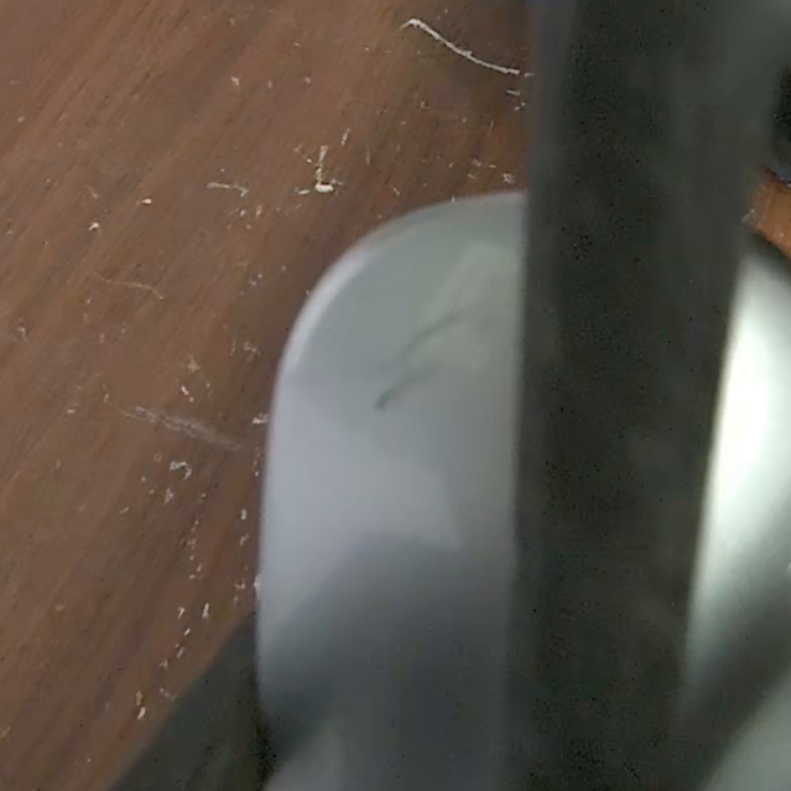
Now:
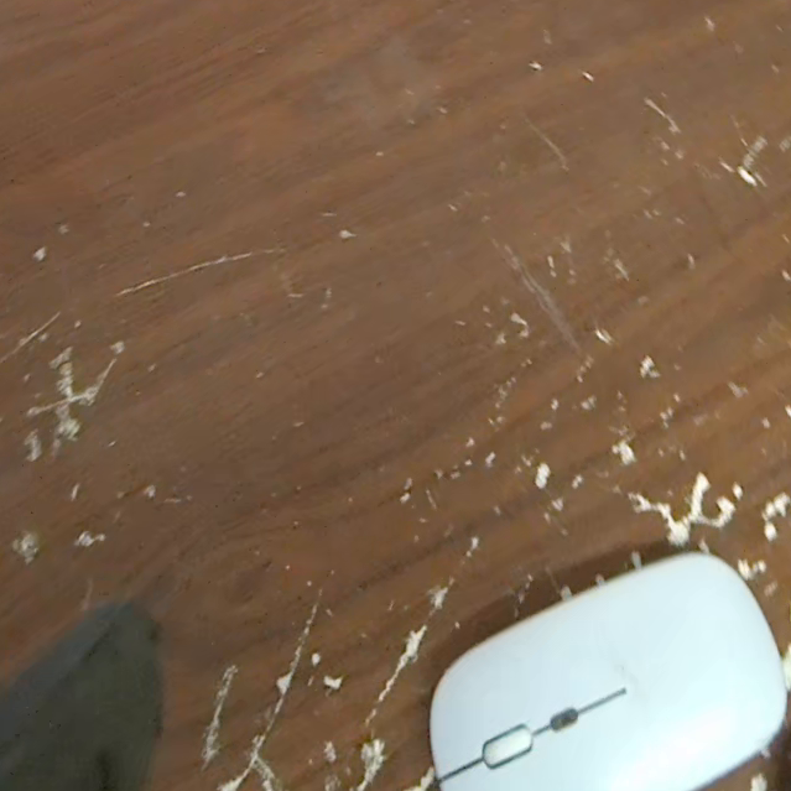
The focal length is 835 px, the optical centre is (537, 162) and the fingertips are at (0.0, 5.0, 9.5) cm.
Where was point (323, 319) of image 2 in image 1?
out of view
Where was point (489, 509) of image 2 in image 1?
[214, 654]
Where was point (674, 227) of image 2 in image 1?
[281, 277]
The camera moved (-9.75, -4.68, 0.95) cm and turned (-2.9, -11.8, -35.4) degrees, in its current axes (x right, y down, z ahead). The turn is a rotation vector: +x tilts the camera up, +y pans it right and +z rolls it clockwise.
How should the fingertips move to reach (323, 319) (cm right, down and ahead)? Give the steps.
In image 1: out of view, so can't triangulate
Estimated depth ≈ 34.1 cm
Right of the camera ≈ -8.7 cm
Down from the camera ≈ 6.0 cm
From the fingertips = (right, down, depth) - fingertips = (-8.7, 6.0, 34.1) - (0.0, 5.0, 9.5) = (-8.7, 1.0, 24.6) cm
If I closed now, would that point be between the fingertips? no
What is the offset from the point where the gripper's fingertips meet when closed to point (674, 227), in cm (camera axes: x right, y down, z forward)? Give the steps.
In image 1: (281, 277)
Lens distortion: small
With the camera's turn undone = (281, 277) rotated by (2.9, 11.8, 35.4) degrees = (445, 121)
Parallax in x = 445 - 674 = -229 px
Pixels from centre = 445 - 537 = -92 px
Depth = (focal length · move right - pixels from centre · move ahead) / parallax = (835 · (-9.75) - (-92) · 0.95) / (-229) = (-8141.25 - (-87.4)) / (-229) = -8053.85 / (-229) = 35.2 cm
Right of the camera ≈ 5.8 cm
Down from the camera ≈ 2.5 cm
From the fingertips = (right, down, depth) - fingertips = (5.8, 2.5, 35.2) - (0.0, 5.0, 9.5) = (5.8, -2.5, 25.7) cm
If I closed now, would that point be between the fingertips? no
